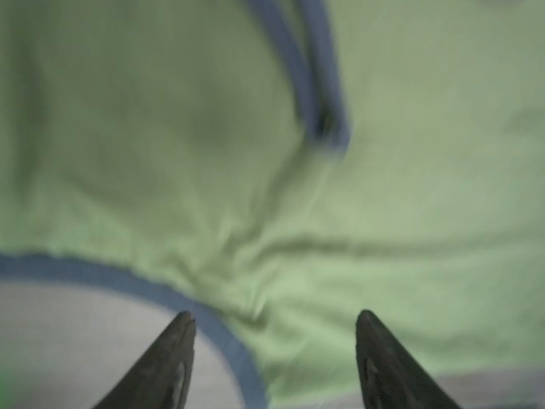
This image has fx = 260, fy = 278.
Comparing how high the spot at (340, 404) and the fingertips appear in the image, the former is lower.
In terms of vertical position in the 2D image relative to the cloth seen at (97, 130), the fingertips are further down.
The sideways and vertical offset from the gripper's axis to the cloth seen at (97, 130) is 8.5 centimetres left and 5.1 centimetres up.
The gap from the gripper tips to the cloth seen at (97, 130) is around 12.1 centimetres.
